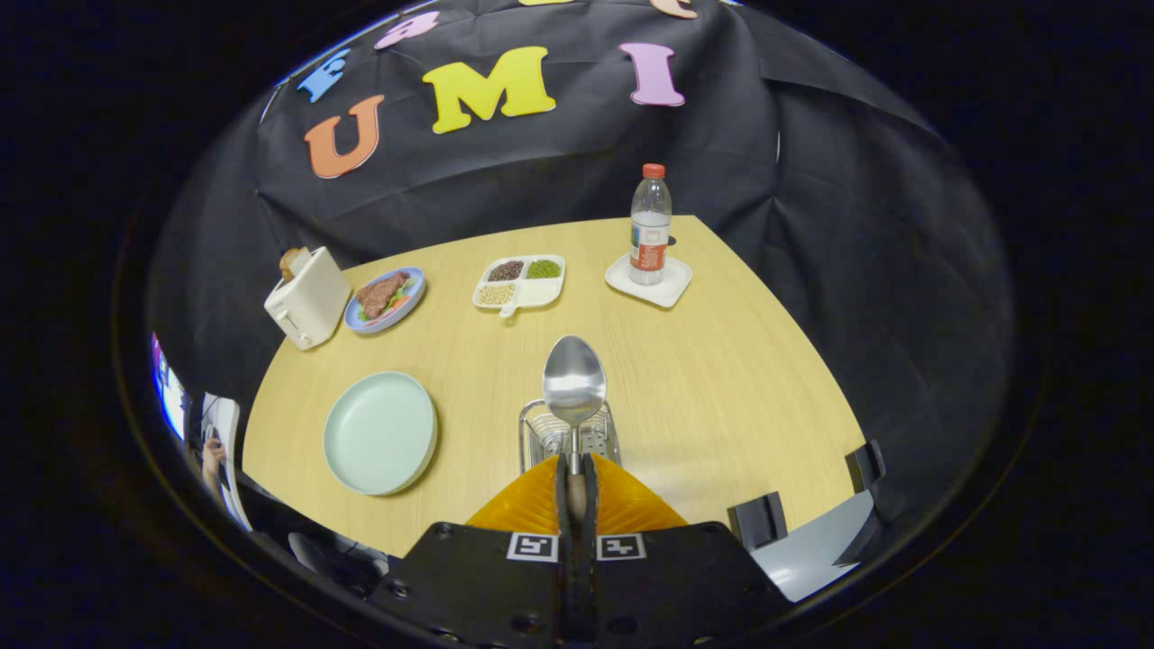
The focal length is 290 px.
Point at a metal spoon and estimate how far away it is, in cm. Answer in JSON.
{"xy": [566, 399], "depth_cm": 15.4}
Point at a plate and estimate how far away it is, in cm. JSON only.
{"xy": [382, 415], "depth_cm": 31.9}
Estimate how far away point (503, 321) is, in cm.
45.4
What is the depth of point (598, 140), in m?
0.647
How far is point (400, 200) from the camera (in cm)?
66.8
